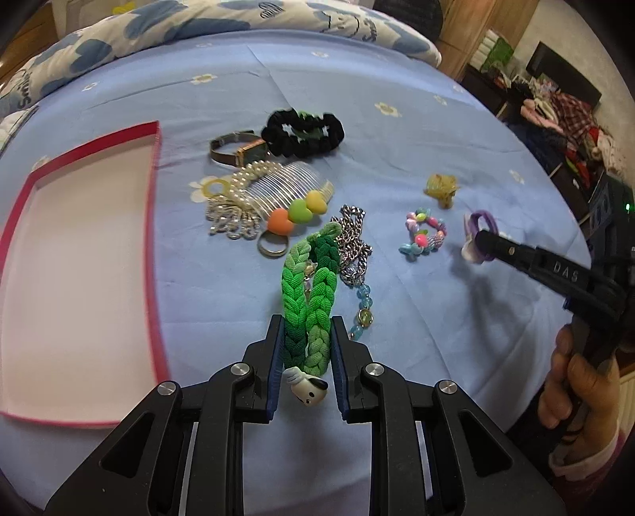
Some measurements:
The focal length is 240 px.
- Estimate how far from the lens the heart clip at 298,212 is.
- 0.179 m.
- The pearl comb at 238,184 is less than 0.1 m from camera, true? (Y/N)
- N.
